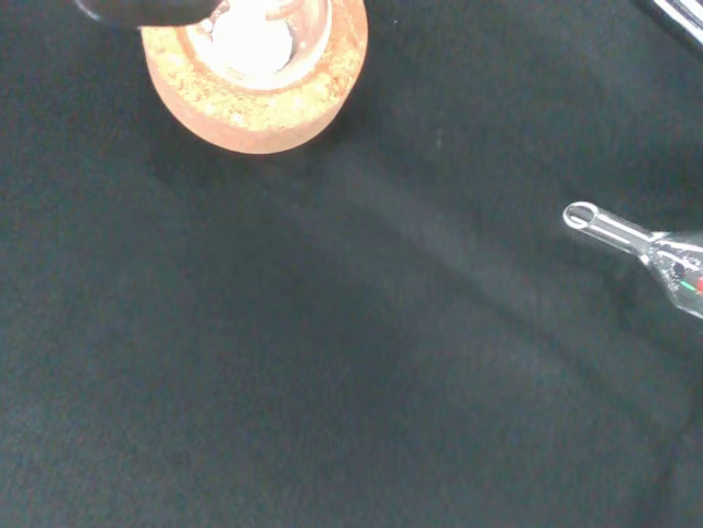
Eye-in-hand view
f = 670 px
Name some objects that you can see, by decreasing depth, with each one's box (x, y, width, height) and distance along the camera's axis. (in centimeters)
1. clear glass tube: [186, 0, 146, 90]; 23.0 cm
2. round cork stand: [142, 0, 226, 154]; 22.8 cm

